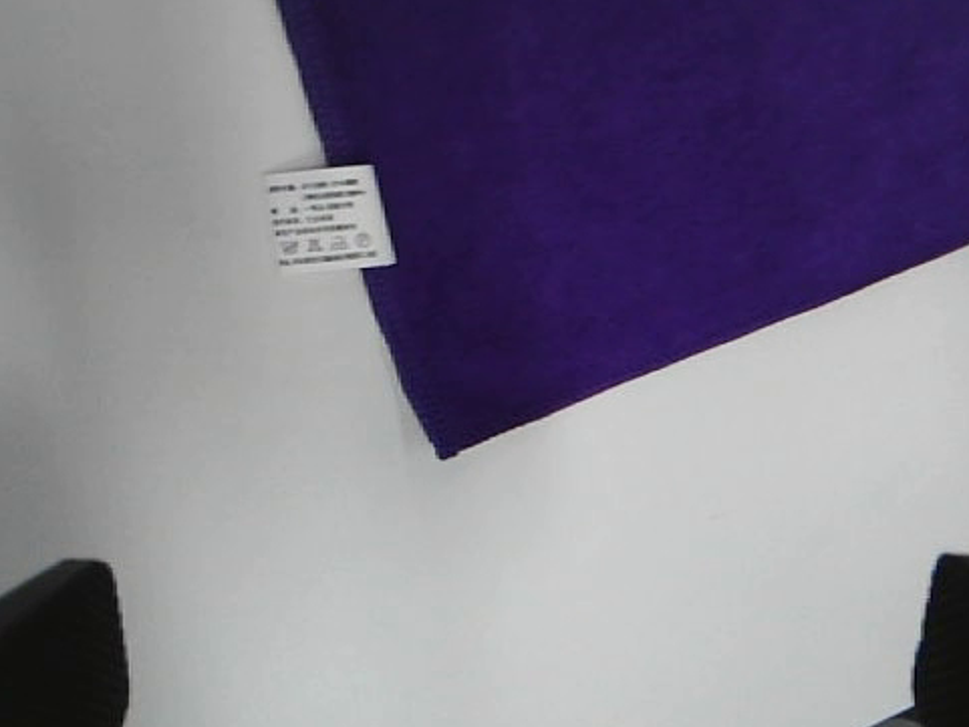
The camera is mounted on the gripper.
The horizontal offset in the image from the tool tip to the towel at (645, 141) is 4 centimetres right.
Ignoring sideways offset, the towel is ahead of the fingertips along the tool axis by 19 centimetres.
